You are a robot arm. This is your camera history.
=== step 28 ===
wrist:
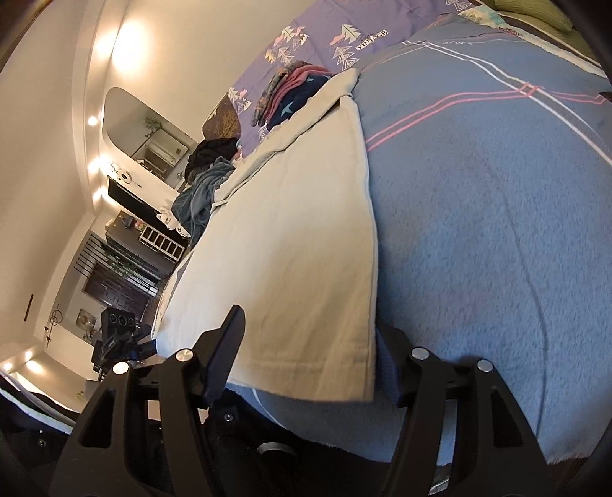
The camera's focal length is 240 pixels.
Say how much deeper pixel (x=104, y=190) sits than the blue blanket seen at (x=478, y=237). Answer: About 308.8 centimeters.
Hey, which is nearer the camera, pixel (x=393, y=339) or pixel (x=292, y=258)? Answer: Pixel (x=393, y=339).
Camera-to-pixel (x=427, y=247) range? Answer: About 10.2 centimeters.
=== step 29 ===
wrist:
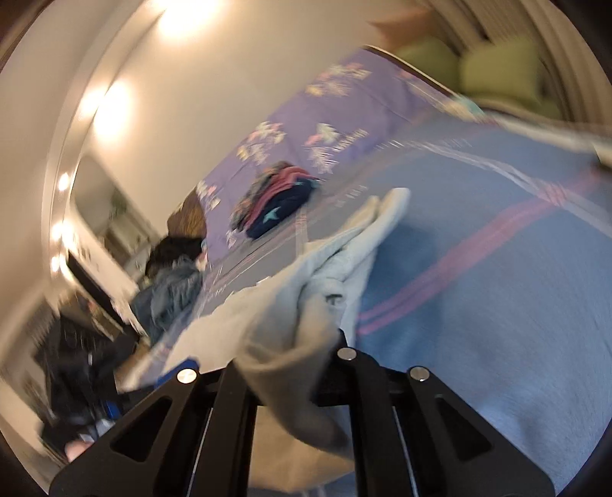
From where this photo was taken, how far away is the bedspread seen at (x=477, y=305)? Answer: About 11.8 centimeters.
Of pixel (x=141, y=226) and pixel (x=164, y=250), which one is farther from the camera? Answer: Pixel (x=141, y=226).
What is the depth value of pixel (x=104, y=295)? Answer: About 266.6 centimeters.
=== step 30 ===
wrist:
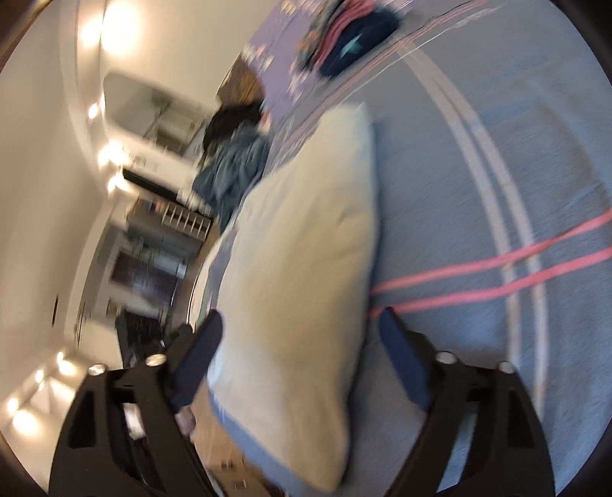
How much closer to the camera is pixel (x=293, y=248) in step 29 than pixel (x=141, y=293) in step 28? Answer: 376.9 centimeters.
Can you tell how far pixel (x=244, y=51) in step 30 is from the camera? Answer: About 102.0 centimeters.
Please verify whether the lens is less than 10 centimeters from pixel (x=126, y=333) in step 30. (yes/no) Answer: No.
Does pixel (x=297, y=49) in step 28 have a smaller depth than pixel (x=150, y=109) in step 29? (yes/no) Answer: Yes.
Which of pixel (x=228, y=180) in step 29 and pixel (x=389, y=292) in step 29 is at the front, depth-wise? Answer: Pixel (x=389, y=292) in step 29.
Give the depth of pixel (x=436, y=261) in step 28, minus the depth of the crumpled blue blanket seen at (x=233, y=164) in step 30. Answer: -85.3 centimeters.
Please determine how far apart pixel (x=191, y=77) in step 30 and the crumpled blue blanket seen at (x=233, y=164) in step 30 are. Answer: About 118.3 centimeters.
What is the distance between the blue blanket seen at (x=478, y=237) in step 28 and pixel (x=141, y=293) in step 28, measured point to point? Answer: About 549.1 centimeters.
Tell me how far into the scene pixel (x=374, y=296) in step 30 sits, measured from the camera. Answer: About 13.5 centimeters.
